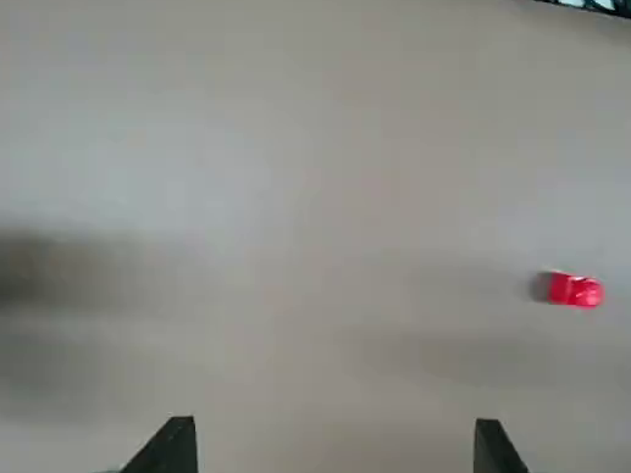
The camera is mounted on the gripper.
Side of the small red block seen at (574, 290) with respect to the end effector: left or right? Use a full sentence. Answer: Relative to the gripper, the small red block seen at (574, 290) is on the right.
Along the approach direction, how far must the gripper still advance to reach the small red block seen at (574, 290) in mm? Roughly is fine. Use a full sentence. Answer: The small red block seen at (574, 290) lies ahead of the gripper tips, along the gripper axis, by 345 mm.
